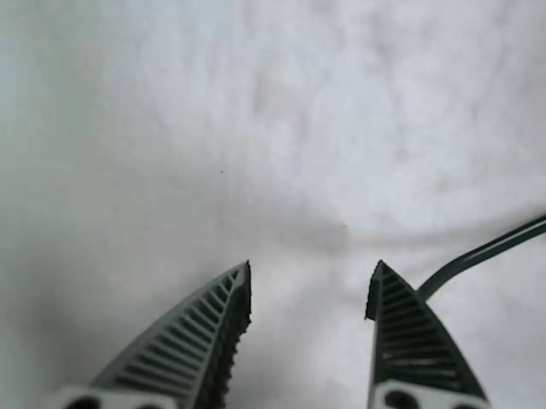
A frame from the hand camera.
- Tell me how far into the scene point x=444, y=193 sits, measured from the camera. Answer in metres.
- Close to 0.130m.
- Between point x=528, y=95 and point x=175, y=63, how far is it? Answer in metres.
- That's roughly 0.116m.
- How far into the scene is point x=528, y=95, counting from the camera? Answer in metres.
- It's 0.121m away.
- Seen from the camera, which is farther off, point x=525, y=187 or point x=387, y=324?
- The farther one is point x=525, y=187.
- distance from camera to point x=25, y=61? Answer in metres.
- That's 0.143m.
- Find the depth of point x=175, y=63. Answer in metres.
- Depth: 0.135m.
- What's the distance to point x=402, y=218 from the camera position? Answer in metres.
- Approximately 0.133m.
